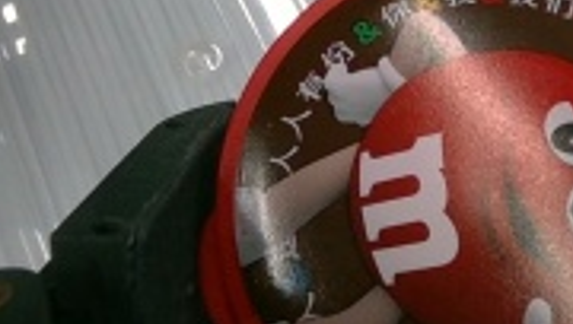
| farther item, the point at (x=472, y=144) vs the point at (x=14, y=192) | the point at (x=14, y=192) |
| camera-to-point at (x=354, y=109) distance | 7.8 cm |
| lens-to-point at (x=383, y=1) distance | 7.8 cm |
| depth of the point at (x=103, y=46) | 29.5 cm |
| the point at (x=68, y=112) camera depth | 28.7 cm |
| viewer distance to the point at (x=364, y=195) | 7.7 cm |
